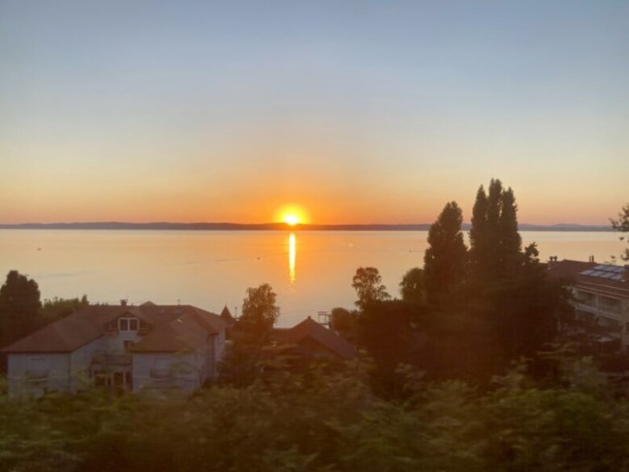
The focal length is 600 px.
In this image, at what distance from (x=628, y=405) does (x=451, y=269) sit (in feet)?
66.6

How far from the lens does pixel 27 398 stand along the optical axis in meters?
3.09

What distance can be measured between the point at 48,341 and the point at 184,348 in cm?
533

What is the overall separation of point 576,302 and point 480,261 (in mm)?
8365

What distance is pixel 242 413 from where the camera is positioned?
2.98m

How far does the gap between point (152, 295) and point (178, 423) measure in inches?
855

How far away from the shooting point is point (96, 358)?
668 cm

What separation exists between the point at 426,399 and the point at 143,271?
3383cm

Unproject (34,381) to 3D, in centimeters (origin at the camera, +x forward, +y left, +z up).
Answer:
(342, 159, -82)

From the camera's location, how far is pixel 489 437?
9.68 feet

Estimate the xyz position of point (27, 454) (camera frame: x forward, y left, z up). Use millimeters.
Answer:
(2633, 1250, -953)

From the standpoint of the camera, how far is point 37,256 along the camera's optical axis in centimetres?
3991

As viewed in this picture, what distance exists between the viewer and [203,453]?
2.84 meters

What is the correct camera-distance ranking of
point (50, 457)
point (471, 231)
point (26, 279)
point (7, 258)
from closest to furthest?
1. point (50, 457)
2. point (26, 279)
3. point (471, 231)
4. point (7, 258)

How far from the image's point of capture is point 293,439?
116 inches

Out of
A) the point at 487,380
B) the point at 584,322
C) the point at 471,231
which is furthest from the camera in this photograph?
the point at 471,231

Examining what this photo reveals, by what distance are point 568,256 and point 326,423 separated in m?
35.5

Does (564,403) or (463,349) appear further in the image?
(463,349)

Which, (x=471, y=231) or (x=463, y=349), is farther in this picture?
(x=471, y=231)

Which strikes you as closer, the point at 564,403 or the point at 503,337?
the point at 564,403

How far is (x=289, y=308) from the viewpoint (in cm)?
2281

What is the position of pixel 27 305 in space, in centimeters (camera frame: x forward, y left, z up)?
(1553, 739, -178)

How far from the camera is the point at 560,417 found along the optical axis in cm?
301
